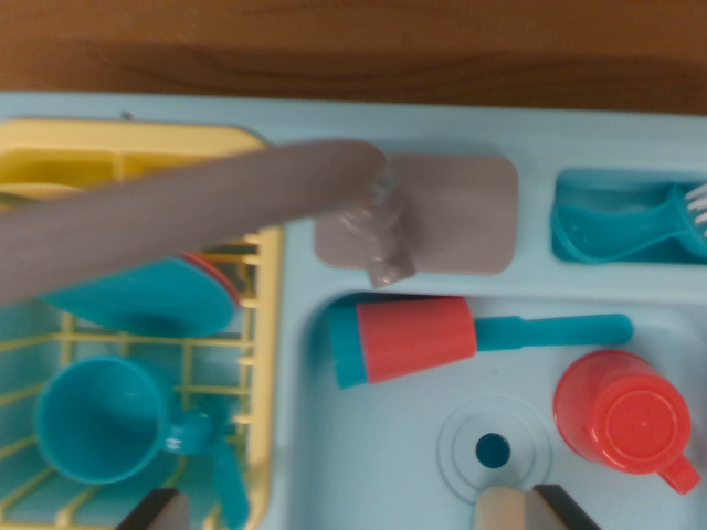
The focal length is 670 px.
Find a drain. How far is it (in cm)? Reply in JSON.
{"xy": [493, 448], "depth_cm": 35.6}
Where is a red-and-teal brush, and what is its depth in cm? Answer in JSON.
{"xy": [404, 340], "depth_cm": 31.8}
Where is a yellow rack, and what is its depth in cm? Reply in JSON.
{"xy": [265, 331], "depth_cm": 28.8}
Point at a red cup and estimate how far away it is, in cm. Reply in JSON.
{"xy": [622, 416], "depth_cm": 30.7}
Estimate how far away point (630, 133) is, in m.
0.29
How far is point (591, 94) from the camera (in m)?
0.39
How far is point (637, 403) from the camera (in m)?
0.31
